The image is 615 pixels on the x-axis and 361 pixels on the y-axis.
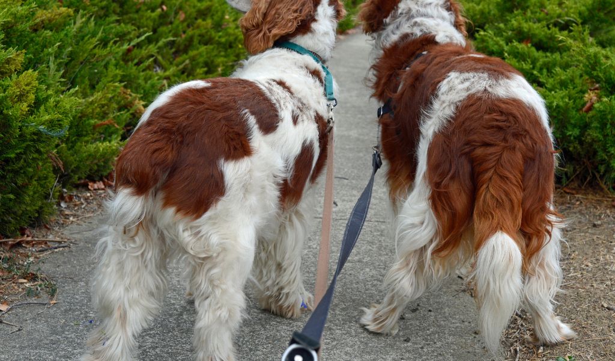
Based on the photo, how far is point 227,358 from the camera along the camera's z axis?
9.29ft

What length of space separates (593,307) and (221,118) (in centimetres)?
257

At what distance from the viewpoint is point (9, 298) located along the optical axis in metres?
3.56

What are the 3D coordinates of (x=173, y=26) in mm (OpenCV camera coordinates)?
(-1465, -1682, 6699)

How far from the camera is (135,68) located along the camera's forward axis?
225 inches

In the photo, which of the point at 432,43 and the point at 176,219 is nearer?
the point at 176,219

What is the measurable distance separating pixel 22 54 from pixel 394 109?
2467mm

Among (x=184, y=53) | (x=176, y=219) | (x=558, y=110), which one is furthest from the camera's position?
(x=184, y=53)

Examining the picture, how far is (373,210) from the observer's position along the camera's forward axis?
5.28 m

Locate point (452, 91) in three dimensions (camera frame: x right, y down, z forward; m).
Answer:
(0.76, -0.47, 3.20)

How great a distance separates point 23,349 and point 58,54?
2.61 m

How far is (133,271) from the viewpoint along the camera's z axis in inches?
106

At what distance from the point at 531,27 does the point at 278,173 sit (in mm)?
4002

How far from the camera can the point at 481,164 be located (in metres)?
2.97

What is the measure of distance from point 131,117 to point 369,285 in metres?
2.84

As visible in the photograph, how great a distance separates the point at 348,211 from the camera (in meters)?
5.16

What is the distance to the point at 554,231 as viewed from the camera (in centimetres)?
312

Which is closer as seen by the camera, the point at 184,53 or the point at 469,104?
the point at 469,104

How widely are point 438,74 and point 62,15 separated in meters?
3.35

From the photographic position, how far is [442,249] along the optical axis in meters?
3.14

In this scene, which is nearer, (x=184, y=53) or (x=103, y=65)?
(x=103, y=65)

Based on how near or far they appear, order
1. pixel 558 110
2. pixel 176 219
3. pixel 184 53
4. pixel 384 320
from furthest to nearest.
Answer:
pixel 184 53 → pixel 558 110 → pixel 384 320 → pixel 176 219

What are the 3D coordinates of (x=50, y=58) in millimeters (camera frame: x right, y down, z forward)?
(-1900, -898, 4512)
